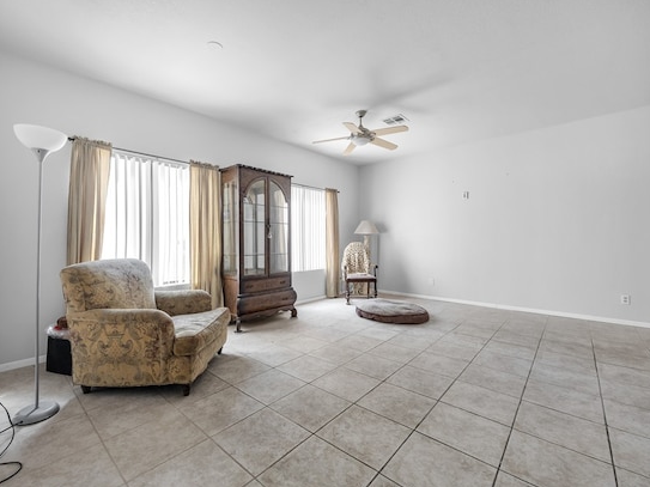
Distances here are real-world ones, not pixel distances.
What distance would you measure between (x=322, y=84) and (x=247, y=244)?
2.09 m

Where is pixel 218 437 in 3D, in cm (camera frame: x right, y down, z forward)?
(-61, 111, 166)

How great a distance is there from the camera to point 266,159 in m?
4.66

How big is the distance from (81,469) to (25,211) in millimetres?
2325

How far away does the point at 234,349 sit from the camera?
298cm

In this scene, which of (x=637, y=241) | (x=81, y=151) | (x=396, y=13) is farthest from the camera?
(x=637, y=241)

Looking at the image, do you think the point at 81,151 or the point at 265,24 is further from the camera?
the point at 81,151

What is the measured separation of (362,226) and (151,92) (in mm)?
4098

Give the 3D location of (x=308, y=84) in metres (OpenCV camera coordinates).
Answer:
(-0.19, -1.70, 3.13)

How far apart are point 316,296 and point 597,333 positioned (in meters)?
3.93

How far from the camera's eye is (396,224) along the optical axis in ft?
20.2

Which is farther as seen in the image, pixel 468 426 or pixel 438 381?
pixel 438 381

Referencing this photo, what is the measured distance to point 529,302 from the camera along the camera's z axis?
4.78m

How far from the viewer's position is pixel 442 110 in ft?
12.7

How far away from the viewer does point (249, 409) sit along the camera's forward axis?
76.3 inches

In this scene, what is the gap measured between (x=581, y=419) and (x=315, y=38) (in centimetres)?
329

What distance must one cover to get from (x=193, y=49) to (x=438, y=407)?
3.39 m

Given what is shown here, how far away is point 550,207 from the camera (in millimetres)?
4599

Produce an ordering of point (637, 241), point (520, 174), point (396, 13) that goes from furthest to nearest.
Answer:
point (520, 174)
point (637, 241)
point (396, 13)

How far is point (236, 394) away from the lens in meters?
2.13

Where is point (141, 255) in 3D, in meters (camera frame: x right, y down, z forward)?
(-2.09, 0.14, 3.24)

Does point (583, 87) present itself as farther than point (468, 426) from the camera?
Yes

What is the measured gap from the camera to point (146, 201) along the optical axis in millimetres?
3304
